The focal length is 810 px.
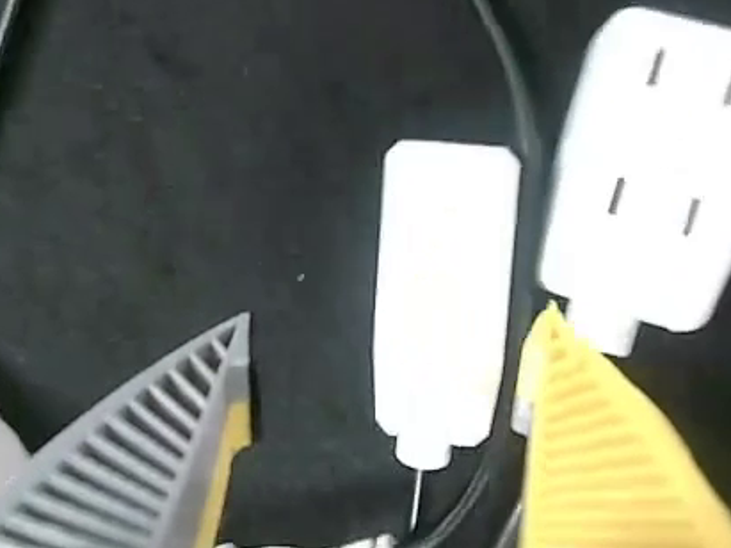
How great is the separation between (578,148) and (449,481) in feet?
0.223

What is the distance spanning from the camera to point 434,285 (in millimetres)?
136

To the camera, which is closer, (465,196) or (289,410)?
(465,196)

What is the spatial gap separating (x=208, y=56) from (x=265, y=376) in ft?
0.214

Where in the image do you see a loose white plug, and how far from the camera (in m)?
[443, 267], 0.135 m

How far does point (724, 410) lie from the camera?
0.156m

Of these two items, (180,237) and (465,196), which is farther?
(180,237)

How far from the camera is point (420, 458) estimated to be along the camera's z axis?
15.0 centimetres

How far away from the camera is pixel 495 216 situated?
0.134 meters

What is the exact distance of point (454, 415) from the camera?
14.2 cm

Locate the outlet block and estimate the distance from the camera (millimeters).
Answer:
(666, 241), 136 millimeters

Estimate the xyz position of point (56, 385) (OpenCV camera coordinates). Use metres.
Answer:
(-0.064, 0.023, 0.166)

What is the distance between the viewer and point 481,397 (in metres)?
0.141

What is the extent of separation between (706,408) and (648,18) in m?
0.071

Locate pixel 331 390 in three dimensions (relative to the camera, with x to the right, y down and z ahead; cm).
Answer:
(-0.7, 2.3, 16.1)

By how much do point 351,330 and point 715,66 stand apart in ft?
0.257

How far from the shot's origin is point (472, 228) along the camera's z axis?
0.439 feet

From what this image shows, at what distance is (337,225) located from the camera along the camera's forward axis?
15.9cm

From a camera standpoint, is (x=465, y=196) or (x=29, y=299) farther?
(x=29, y=299)
